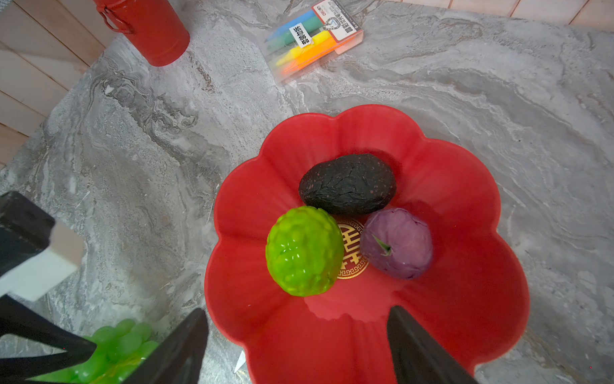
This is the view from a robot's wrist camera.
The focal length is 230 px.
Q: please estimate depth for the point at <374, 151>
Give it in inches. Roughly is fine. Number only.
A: 10
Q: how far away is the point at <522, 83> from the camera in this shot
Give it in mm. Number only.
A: 268
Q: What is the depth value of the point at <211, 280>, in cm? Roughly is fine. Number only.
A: 20
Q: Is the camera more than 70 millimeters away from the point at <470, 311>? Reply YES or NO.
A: YES
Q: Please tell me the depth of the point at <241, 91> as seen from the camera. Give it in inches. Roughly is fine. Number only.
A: 14
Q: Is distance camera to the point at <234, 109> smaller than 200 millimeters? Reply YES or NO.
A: NO
